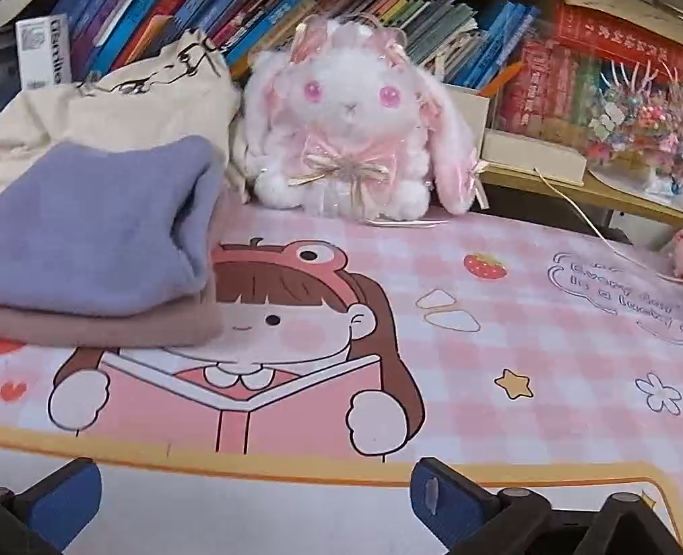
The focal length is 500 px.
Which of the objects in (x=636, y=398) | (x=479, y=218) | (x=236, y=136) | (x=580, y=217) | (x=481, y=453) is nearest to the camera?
(x=481, y=453)

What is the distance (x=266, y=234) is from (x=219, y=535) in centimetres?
26.3

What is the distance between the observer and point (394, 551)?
191mm

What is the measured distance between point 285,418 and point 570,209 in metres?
0.469

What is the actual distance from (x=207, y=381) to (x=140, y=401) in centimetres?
3.8

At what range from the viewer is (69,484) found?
0.308 feet

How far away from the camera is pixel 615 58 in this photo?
48.8 cm

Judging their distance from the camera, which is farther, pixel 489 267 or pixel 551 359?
pixel 489 267

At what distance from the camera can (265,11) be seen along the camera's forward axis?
475 millimetres

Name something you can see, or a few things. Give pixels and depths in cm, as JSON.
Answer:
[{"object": "white plush rabbit", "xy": [357, 131], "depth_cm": 40.2}]

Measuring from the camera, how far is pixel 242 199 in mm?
445

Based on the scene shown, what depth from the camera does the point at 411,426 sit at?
0.834 ft

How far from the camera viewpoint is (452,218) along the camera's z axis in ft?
1.579

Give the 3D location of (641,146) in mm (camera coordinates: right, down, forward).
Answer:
(361, -164, 509)

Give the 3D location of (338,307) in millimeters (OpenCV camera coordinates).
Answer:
(-2, 20, 335)

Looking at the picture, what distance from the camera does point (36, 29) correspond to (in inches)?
16.16

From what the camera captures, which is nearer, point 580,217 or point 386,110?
point 386,110

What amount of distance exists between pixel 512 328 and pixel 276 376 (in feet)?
0.571
